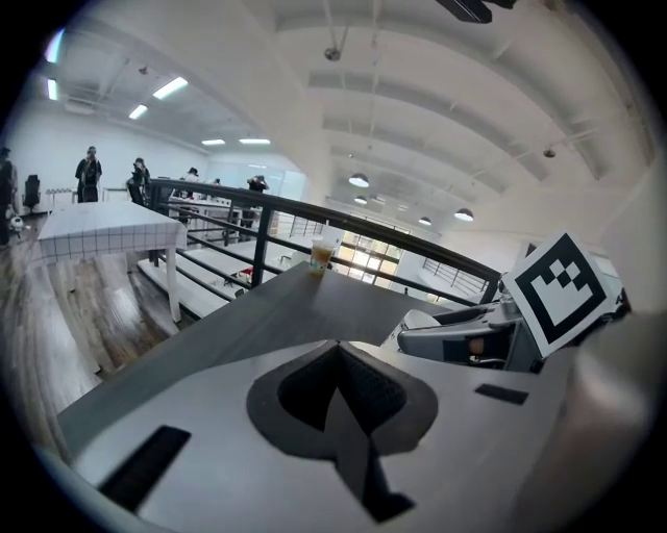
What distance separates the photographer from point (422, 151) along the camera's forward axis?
336.0 centimetres

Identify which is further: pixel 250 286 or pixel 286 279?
pixel 250 286

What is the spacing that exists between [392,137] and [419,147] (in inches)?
30.16

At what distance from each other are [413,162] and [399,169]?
0.63m

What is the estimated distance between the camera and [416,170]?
4.32m

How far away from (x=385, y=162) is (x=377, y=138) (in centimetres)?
111.4

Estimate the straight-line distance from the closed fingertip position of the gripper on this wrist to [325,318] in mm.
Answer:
260

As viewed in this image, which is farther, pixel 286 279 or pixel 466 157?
pixel 466 157

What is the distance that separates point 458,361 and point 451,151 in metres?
5.12

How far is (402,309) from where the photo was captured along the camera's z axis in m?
0.53

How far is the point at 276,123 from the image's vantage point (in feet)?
7.30

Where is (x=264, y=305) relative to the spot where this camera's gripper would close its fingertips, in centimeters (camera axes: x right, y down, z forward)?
(-16.8, 3.7, 21.7)

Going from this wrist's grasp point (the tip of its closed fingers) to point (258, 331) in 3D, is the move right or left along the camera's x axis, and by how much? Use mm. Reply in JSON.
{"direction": "left", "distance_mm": 145}

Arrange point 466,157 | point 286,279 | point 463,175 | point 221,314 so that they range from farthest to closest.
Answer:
point 463,175 → point 466,157 → point 286,279 → point 221,314

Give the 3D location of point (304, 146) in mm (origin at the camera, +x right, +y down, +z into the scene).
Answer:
(-816, -3094, 3487)

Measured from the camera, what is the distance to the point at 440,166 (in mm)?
3604

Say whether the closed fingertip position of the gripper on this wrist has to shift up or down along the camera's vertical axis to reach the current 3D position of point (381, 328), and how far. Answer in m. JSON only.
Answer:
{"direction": "down", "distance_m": 0.109}

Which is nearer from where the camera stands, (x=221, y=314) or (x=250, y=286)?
(x=221, y=314)

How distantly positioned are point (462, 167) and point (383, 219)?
3.84m

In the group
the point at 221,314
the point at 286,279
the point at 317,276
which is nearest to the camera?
the point at 221,314

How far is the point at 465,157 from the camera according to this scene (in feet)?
9.71

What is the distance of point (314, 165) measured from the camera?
4.49 meters

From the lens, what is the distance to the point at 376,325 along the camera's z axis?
15.17 inches

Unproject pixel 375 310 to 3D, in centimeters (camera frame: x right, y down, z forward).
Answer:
(12.1, 14.0, 46.5)

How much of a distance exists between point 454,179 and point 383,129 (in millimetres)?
2668

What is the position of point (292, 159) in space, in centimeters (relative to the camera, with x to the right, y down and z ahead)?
(-106.3, -255.6, 333.1)

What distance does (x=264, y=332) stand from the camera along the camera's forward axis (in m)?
0.25
